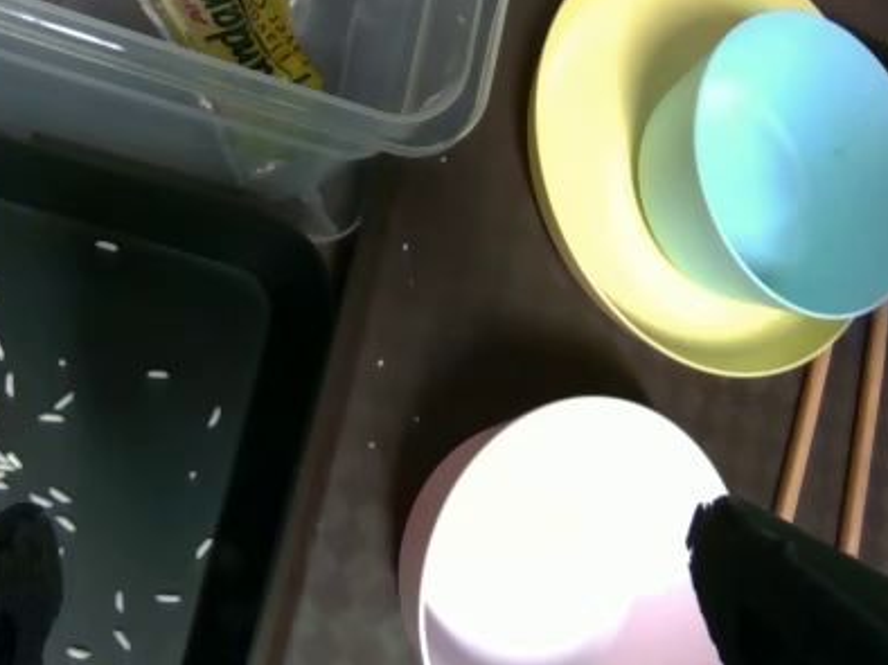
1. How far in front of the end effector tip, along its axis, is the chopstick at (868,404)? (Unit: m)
0.200
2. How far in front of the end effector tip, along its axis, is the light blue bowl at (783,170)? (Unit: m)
0.238
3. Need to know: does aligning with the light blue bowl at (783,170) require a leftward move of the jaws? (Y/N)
N
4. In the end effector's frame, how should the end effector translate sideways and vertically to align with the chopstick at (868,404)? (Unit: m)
right 0.226 / down 0.123
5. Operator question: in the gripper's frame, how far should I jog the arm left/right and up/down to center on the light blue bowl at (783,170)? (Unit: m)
right 0.182 / down 0.025
